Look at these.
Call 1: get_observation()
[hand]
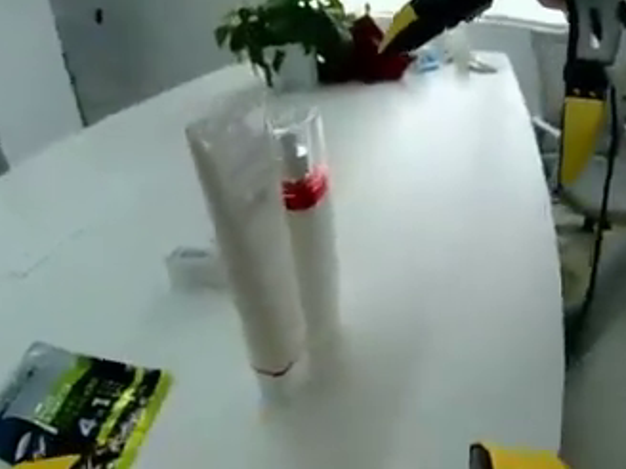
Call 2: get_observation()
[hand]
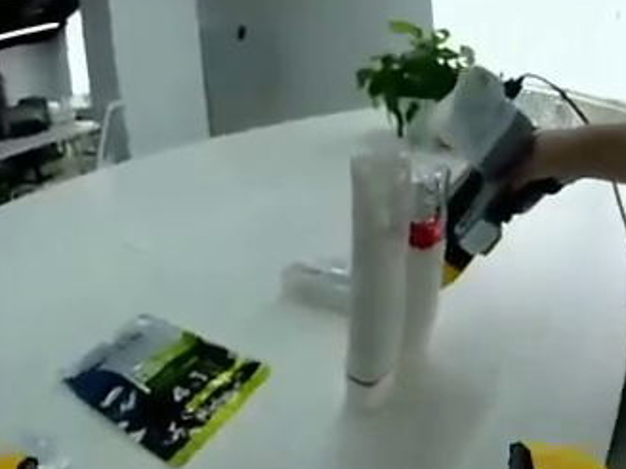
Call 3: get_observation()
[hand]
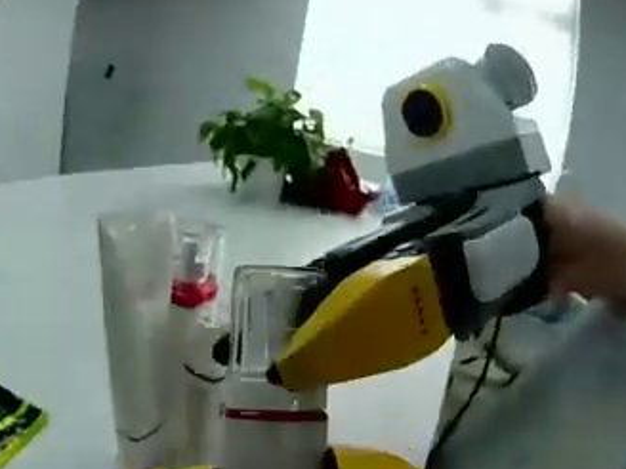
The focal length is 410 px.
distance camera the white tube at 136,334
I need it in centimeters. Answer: About 20.3 centimetres
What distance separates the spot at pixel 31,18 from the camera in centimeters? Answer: About 203.2 centimetres
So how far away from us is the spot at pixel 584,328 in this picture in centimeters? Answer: About 24.3 centimetres
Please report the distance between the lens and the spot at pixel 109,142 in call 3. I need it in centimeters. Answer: About 311.0 centimetres
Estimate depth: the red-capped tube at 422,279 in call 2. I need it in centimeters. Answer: About 26.8 centimetres
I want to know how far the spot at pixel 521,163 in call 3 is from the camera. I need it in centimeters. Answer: About 15.7 centimetres
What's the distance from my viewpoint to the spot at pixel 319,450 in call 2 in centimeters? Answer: About 24.8 centimetres
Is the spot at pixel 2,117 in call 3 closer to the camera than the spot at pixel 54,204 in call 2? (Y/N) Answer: N
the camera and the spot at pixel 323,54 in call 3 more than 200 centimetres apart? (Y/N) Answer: Y
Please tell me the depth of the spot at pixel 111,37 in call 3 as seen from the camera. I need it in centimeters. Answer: About 293.0 centimetres
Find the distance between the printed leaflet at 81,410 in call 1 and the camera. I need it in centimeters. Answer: About 24.3 centimetres
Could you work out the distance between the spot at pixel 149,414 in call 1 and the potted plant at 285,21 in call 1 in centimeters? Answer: About 97.6 centimetres
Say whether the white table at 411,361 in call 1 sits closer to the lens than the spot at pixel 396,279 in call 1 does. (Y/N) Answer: Y
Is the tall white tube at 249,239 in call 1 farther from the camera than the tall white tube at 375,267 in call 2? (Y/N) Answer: N
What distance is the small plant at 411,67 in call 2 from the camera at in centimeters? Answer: About 102.7 centimetres
